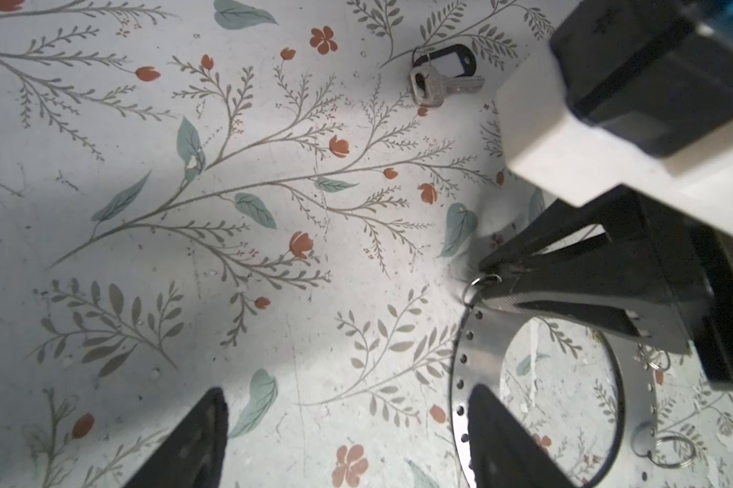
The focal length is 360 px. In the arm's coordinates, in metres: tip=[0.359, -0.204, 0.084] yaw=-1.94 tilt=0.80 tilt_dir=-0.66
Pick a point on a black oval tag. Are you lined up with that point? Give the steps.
Black oval tag: pixel (453, 64)
Going straight down, the gripper lands at: (297, 372)
Error right in the image ≈ 0.092 m
Error up in the image ≈ 0.165 m
Image right, in the arm's axes = (cos(yaw), sin(yaw)) = (cos(-1.94), sin(-1.94)) = (-0.361, -0.933)
Image up, in the arm's axes = (-sin(yaw), cos(yaw)) = (0.933, -0.361)
Move = error right * image right + error up * image up = 0.092 * (-0.361, -0.933) + 0.165 * (0.933, -0.361) = (0.121, -0.145) m
Goal = tip + move = (0.359, -0.204) + (0.121, -0.145) = (0.480, -0.349) m
Distance to move = sqrt(0.121^2 + (-0.145)^2) = 0.189 m
Lined up (within 0.02 m)? 0.189 >= 0.02, so no
